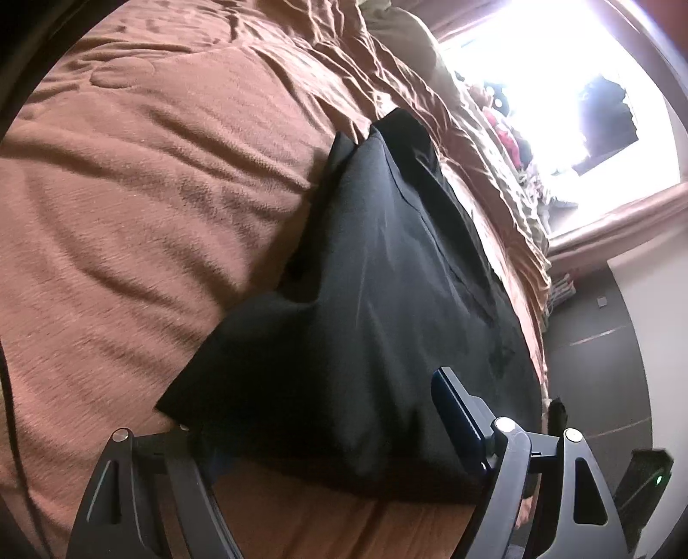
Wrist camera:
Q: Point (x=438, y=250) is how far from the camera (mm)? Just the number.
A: 221
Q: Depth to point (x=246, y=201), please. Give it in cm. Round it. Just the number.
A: 14
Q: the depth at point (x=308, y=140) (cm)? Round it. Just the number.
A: 20
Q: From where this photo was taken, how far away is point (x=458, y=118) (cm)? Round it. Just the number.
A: 77
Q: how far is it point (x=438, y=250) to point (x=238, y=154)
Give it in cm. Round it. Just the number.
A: 18
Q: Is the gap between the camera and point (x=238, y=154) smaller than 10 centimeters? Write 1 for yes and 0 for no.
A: 0
